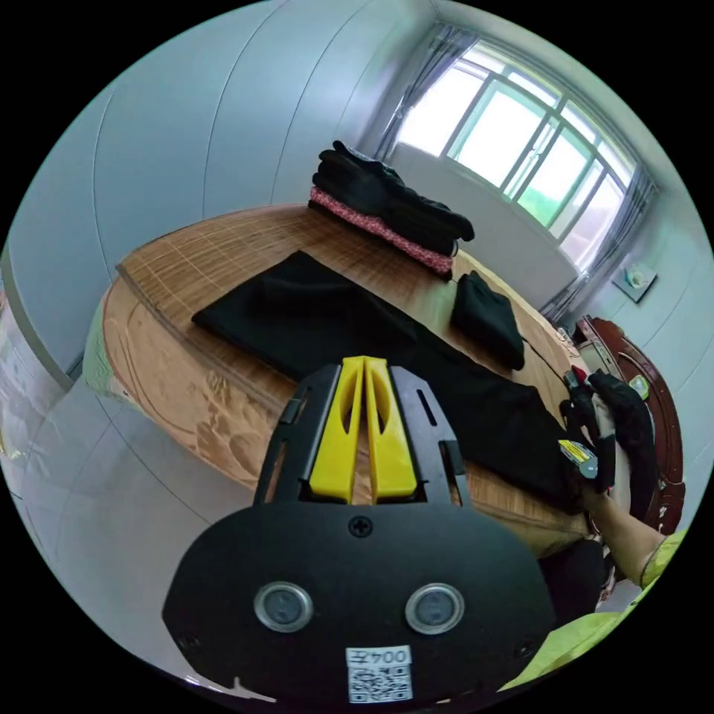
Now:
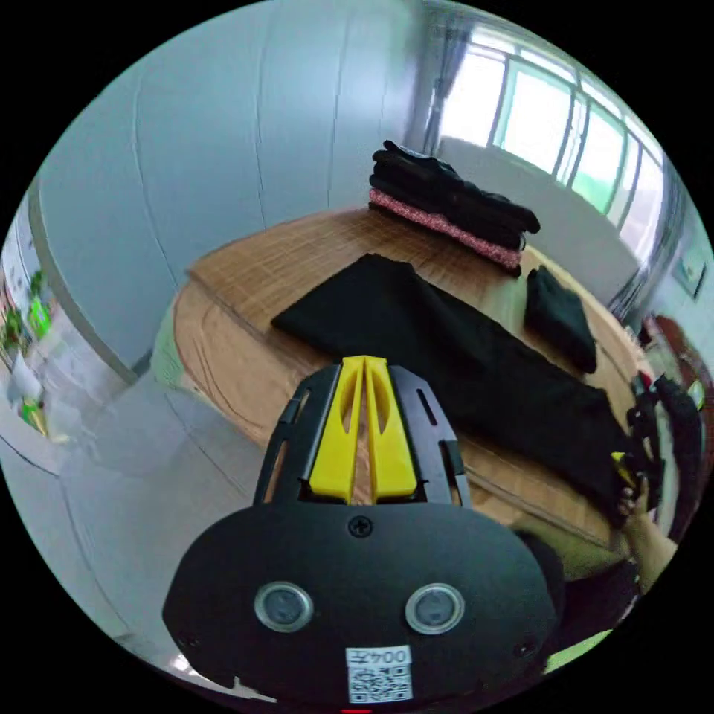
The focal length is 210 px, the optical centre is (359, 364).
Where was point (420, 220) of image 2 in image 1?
[357, 222]
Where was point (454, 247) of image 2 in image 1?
[388, 250]
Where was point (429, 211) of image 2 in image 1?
[367, 213]
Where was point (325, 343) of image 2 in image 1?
[245, 343]
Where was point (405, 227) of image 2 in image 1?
[341, 227]
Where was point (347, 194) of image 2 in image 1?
[292, 191]
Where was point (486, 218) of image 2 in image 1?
[421, 223]
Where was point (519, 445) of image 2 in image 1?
hidden
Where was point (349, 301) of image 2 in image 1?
[271, 300]
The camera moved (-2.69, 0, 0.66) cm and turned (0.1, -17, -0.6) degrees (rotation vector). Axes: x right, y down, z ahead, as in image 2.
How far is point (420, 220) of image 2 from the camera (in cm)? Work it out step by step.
Same point in image 1: (357, 222)
Lens distortion: too large to triangulate
Estimated depth ≈ 62.3 cm
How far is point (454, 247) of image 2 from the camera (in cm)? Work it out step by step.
Same point in image 1: (388, 250)
Lens distortion: too large to triangulate
Estimated depth ≈ 62.2 cm
